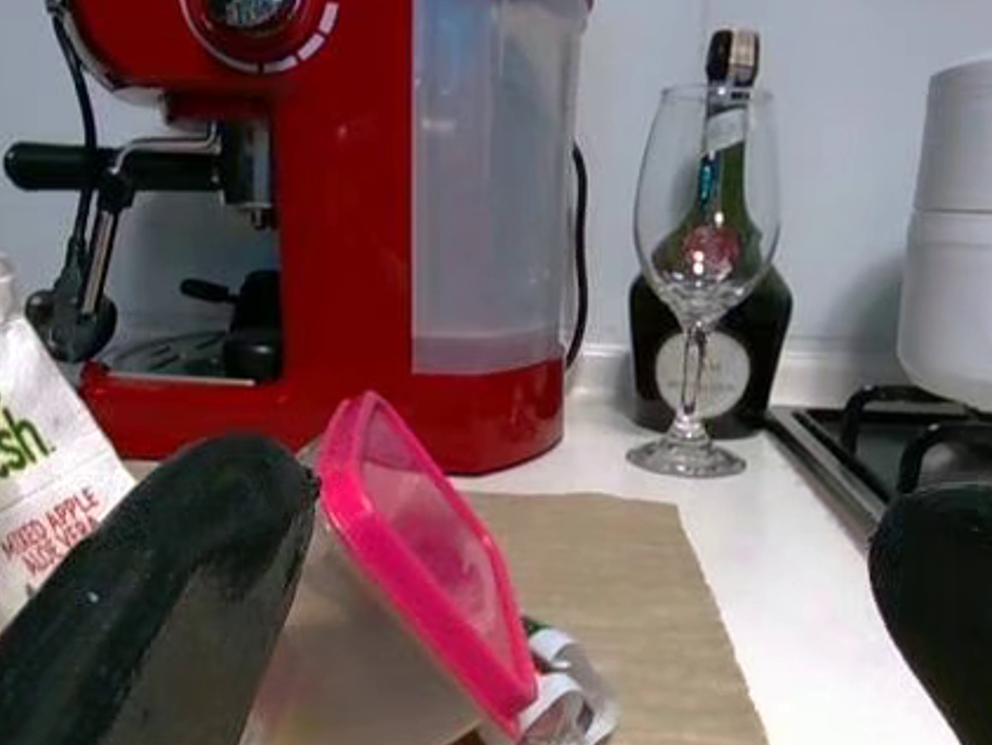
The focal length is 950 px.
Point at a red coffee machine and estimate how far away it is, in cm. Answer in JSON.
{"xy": [351, 48], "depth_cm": 42.8}
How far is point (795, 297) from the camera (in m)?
0.650
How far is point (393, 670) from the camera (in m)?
0.181
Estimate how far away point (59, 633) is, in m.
0.063
